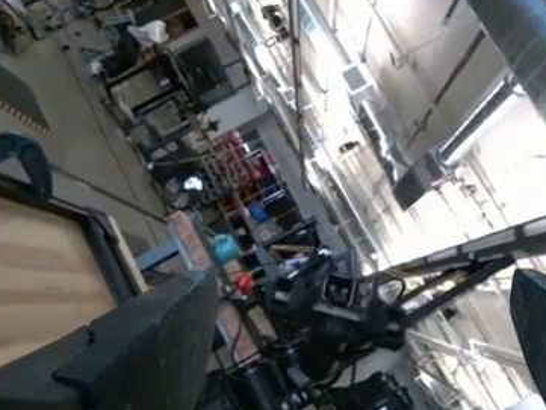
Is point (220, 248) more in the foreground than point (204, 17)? Yes.
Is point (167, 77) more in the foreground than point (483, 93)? No.
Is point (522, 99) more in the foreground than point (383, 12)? Yes.
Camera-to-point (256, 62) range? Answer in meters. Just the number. 4.79
